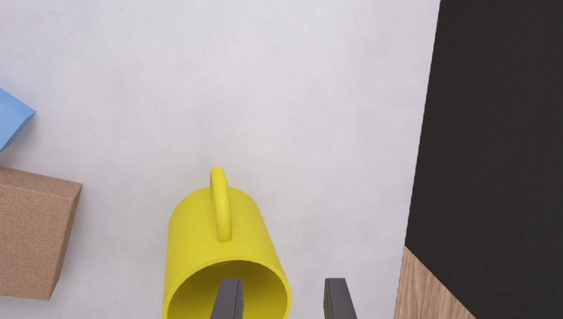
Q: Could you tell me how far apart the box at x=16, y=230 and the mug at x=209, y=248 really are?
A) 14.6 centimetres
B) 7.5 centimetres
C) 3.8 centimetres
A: A) 14.6 centimetres
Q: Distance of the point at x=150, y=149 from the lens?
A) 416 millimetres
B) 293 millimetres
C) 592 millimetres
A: B) 293 millimetres
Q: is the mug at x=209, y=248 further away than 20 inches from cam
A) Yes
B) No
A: B) No
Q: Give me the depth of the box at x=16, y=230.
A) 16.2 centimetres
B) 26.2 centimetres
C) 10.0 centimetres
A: B) 26.2 centimetres
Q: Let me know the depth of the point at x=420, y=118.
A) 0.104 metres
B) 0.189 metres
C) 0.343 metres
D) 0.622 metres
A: C) 0.343 metres
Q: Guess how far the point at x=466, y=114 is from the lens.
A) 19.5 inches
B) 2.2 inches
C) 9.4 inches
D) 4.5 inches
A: A) 19.5 inches
